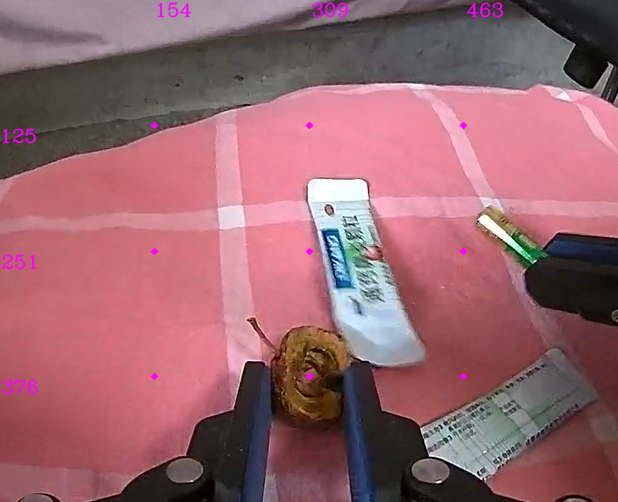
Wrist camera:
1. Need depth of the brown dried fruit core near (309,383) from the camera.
122 millimeters
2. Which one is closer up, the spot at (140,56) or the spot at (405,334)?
The spot at (405,334)
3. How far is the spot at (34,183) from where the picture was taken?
185 millimeters
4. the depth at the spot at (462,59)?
1084 millimeters
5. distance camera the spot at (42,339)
131 millimeters
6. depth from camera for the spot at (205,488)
73 millimeters
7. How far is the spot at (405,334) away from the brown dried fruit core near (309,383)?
39 millimeters
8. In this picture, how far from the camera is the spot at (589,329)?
154 millimeters
